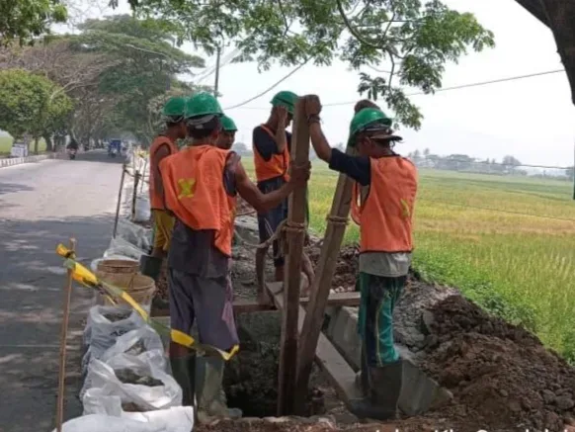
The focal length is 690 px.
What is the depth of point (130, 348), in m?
4.07
